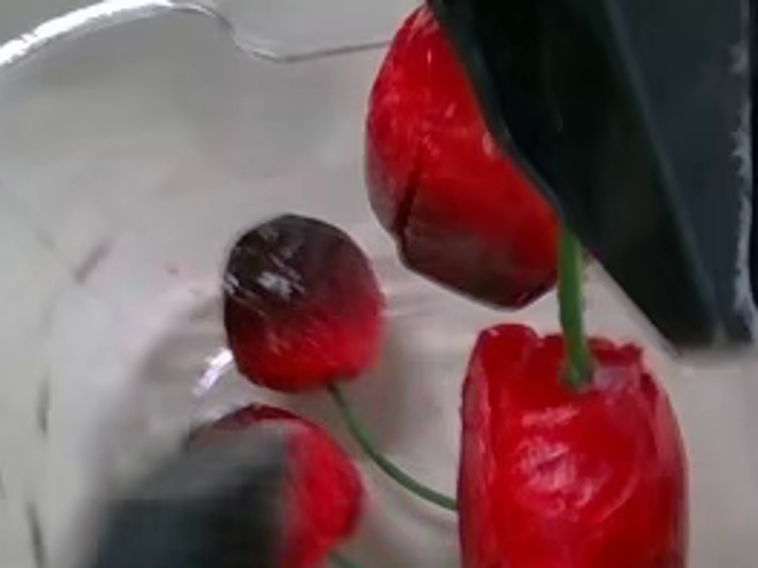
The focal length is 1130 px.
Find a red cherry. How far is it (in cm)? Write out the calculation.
Location: (469, 225)
Endpoints: (379, 74), (521, 306)
Apparent span = √((521 - 379)² + (306 - 74)²) = 272 px
Actual span ≈ 2.8 cm
Depth = focal length · actual span / apparent span = 1130 · 2.8 / 272 = 11.6 cm
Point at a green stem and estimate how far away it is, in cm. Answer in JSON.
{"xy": [417, 489], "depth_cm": 20.1}
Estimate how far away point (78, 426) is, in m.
0.204
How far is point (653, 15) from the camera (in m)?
0.061
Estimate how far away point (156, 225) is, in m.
0.213
